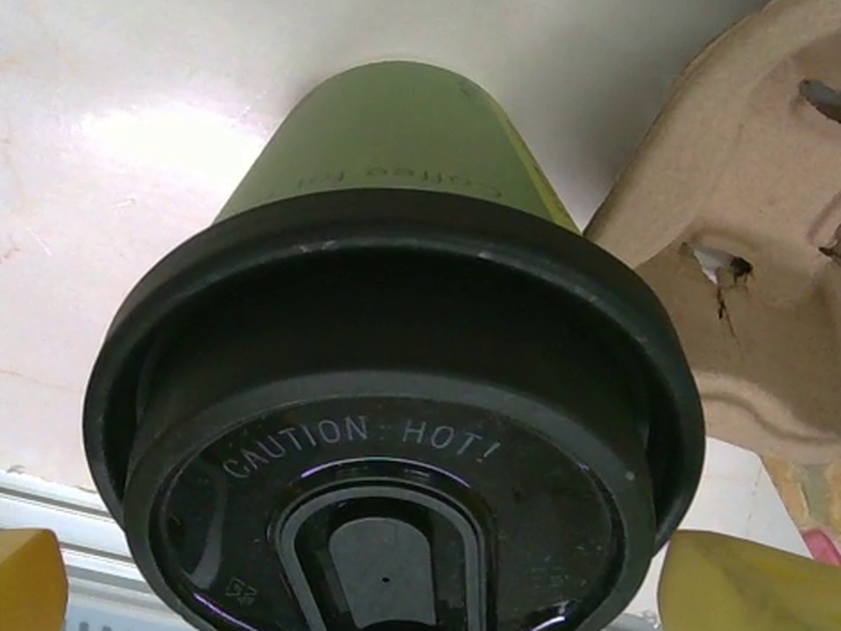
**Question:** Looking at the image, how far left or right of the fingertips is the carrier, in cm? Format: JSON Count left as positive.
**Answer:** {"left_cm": -11}

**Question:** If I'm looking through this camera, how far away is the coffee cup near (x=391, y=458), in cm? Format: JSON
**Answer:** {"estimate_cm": 8}

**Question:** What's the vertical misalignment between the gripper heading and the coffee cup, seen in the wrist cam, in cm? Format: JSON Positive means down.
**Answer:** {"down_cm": -2}

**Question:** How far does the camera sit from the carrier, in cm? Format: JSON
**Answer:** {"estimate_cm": 18}

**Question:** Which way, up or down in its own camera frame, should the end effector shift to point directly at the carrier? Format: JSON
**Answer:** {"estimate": "up"}

